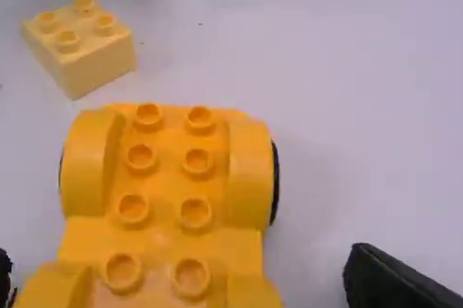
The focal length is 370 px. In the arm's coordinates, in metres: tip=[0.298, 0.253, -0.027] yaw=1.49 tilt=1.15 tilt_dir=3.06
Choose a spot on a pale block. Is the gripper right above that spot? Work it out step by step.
Pale block: at (82, 42)
Going straight down, the gripper lands at: (180, 266)
Error right in the image ≈ -0.038 m
Error up in the image ≈ 0.084 m
Image right, in the arm's axes = (cos(yaw), sin(yaw)) = (cos(1.49), sin(1.49)) = (0.081, 0.997)
Image up, in the arm's axes = (-sin(yaw), cos(yaw)) = (-0.997, 0.081)
Move = error right × image right + error up × image up = -0.038 × (0.081, 0.997) + 0.084 × (-0.997, 0.081) = (-0.087, -0.031) m
New position = tip + move = (0.298, 0.253) + (-0.087, -0.031) = (0.211, 0.222) m
Distance to move = √((-0.087)² + (-0.031)²) = 0.092 m
Lined up (within 0.02 m)? 0.092 ≥ 0.02, so no
